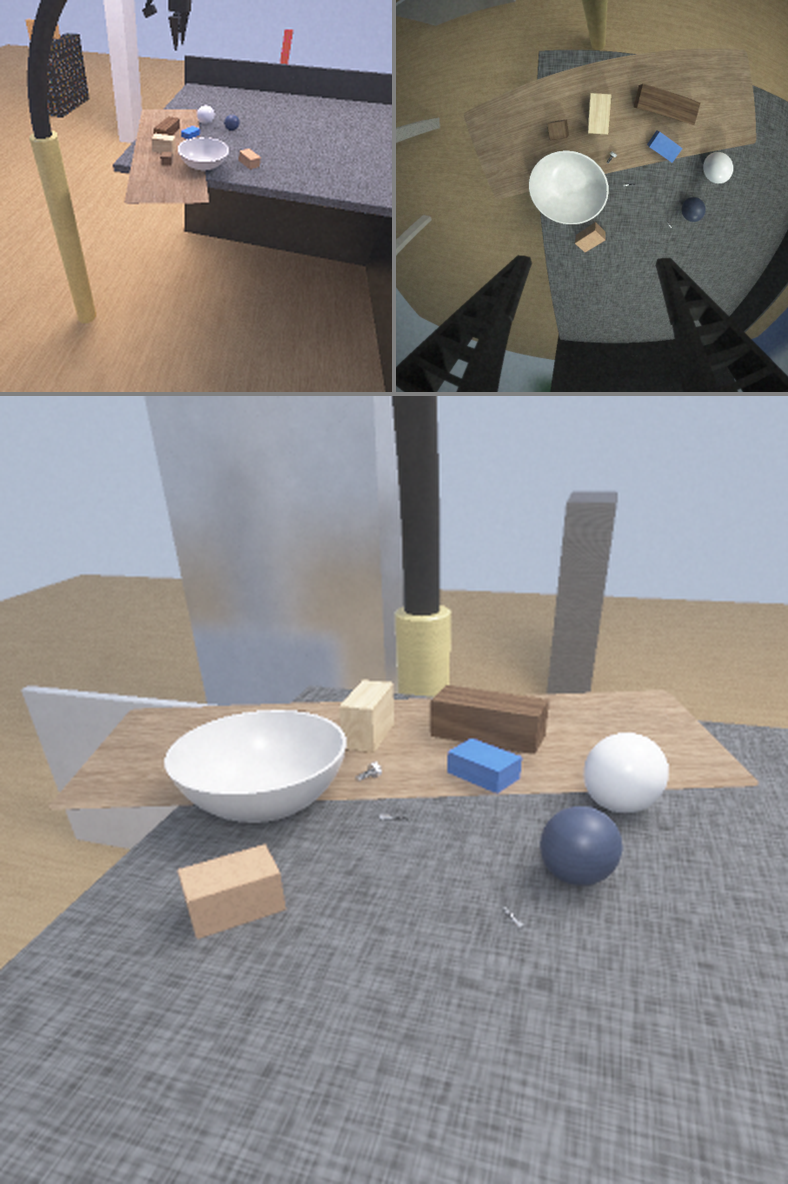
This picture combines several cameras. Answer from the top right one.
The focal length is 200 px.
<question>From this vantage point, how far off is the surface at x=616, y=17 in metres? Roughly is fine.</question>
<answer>0.94 m</answer>
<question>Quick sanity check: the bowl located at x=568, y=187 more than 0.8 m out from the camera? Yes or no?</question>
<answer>no</answer>
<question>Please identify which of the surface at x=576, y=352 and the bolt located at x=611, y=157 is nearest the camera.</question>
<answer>the bolt located at x=611, y=157</answer>
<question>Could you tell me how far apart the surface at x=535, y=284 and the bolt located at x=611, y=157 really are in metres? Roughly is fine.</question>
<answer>2.04 m</answer>
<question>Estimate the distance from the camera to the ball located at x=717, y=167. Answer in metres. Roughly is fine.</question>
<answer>0.34 m</answer>
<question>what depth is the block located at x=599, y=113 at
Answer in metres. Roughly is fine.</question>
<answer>0.32 m</answer>
